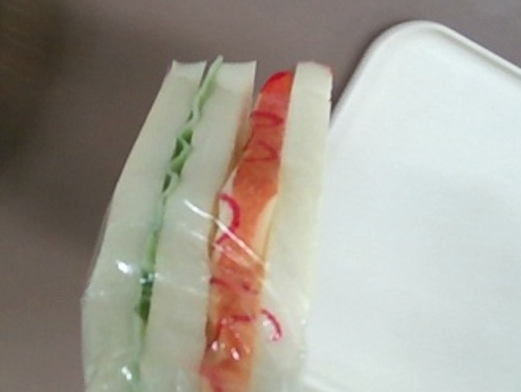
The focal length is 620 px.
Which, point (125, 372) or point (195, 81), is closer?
point (125, 372)

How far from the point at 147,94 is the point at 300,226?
26.4 centimetres

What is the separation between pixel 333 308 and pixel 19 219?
227 mm

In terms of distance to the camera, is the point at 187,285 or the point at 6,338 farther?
the point at 6,338

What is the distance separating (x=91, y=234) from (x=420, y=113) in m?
0.234

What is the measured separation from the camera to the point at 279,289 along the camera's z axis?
0.462ft

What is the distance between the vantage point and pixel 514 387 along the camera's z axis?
43.2 cm

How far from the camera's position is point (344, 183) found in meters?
0.394

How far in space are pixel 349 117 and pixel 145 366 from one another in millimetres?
277

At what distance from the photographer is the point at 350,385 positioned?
442 mm

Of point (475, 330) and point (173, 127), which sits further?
point (475, 330)

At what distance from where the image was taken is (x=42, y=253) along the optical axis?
434 mm

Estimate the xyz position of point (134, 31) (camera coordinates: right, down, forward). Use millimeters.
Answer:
(-78, -101, 379)

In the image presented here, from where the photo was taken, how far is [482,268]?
405 millimetres

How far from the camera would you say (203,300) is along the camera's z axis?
13.5cm

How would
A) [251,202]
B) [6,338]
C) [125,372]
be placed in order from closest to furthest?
1. [125,372]
2. [251,202]
3. [6,338]

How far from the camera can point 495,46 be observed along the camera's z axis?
364 millimetres

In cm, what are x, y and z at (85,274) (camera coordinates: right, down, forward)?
(-12.4, 5.5, 43.4)

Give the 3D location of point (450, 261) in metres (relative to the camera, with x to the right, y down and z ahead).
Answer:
(0.125, 0.043, 0.405)

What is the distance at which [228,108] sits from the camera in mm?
172

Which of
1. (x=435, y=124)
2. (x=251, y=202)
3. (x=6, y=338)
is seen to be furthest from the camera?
(x=6, y=338)

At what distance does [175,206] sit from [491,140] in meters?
0.283

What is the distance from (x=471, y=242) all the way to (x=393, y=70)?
0.123 meters
